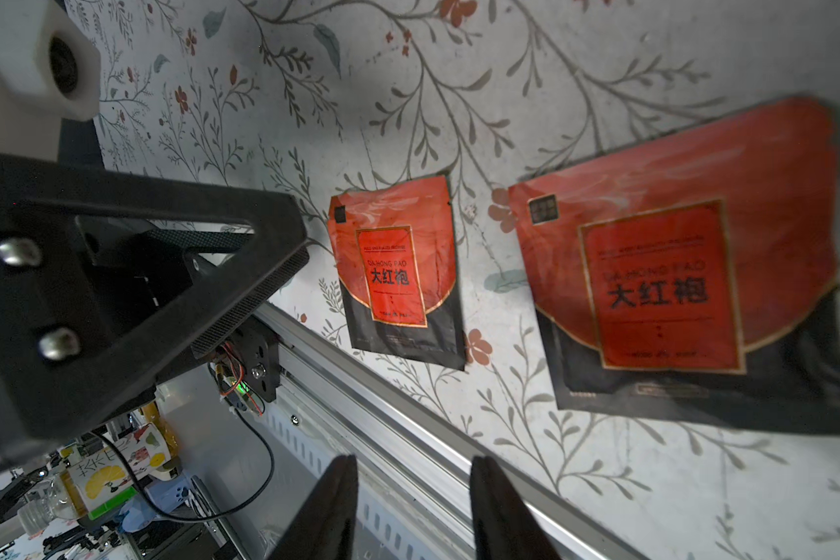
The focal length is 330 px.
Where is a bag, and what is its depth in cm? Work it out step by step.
Position in the image: (393, 227)
Edges: (386, 190), (405, 357)
Span in the image = sqrt((405 - 386)**2 + (357 - 190)**2) = 168 px
Real span ~ 8.6 cm
Depth = focal length * real span / span in the image = 330 * 8.6 / 168 = 16.9 cm
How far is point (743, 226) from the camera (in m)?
0.093
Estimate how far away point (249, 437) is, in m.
0.370
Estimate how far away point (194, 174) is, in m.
0.284
